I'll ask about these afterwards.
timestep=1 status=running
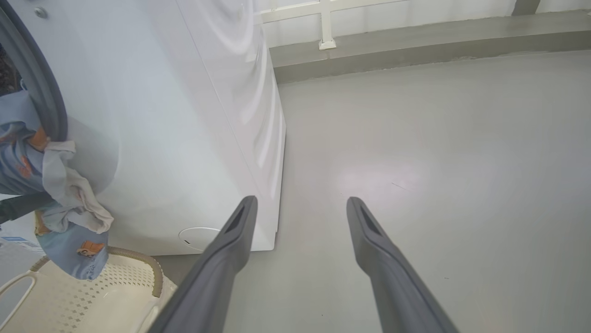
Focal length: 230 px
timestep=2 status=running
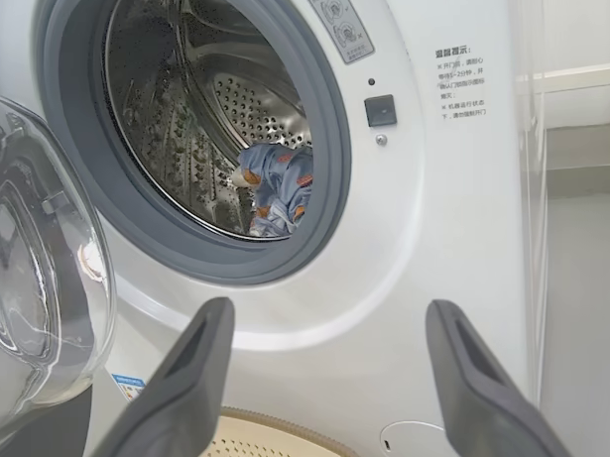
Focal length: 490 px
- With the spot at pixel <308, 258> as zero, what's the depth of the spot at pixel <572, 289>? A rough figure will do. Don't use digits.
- Thirty-four centimetres
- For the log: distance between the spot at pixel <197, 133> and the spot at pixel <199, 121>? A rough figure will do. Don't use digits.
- Two centimetres
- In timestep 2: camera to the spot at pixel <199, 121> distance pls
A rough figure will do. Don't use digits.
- Seventy-six centimetres
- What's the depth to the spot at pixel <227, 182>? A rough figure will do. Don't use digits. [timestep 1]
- Twenty-nine centimetres
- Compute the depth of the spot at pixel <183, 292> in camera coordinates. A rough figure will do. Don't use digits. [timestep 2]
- Fifty-seven centimetres
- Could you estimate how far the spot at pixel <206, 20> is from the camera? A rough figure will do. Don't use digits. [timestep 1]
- Twenty-four centimetres
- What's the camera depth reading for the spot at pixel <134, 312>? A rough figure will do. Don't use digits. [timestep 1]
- Forty-two centimetres
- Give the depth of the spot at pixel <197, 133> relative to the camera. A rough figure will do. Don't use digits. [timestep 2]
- Seventy-five centimetres
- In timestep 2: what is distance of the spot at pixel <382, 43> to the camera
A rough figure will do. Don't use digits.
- Thirty-four centimetres
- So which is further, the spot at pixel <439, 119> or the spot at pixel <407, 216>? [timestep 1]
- The spot at pixel <439, 119>
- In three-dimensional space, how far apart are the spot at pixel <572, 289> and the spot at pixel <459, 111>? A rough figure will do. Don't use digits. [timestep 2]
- Sixty-three centimetres
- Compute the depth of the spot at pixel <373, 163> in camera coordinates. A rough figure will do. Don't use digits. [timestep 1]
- Fifty-eight centimetres
